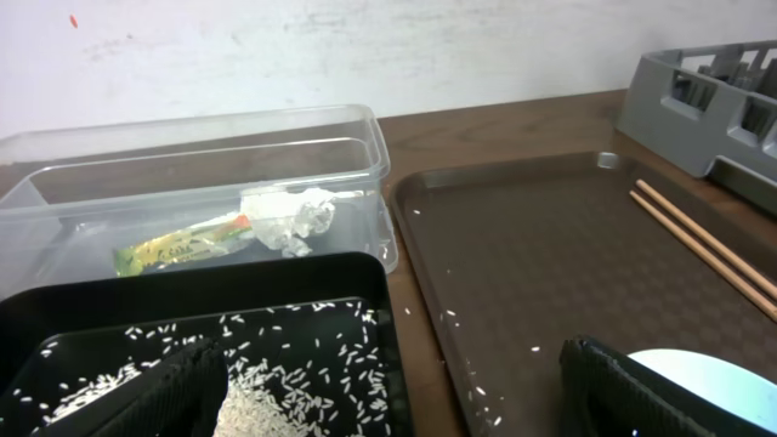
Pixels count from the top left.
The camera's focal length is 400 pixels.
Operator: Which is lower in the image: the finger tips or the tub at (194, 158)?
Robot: the finger tips
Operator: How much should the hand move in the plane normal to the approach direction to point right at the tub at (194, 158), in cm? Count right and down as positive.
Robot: [-19.1, 4.3]
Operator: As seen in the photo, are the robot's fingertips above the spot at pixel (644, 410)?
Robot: yes
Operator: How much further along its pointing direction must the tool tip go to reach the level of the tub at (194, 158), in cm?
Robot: 29.7
